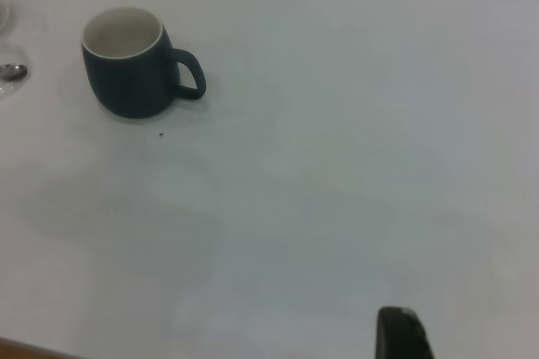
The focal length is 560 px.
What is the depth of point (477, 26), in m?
0.655
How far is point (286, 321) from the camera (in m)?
0.477
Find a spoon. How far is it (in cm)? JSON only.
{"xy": [11, 71], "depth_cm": 64.0}
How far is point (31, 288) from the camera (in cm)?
50.2
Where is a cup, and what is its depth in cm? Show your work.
Pixel: (131, 57)
Endpoints: (120, 7), (159, 113)
Apparent size = √((159 - 120)² + (113 - 7)²) = 113 px
Real size ≈ 10.9 cm
Depth = focal length × real size / apparent size = 560 × 10.9 / 113 = 54.0 cm
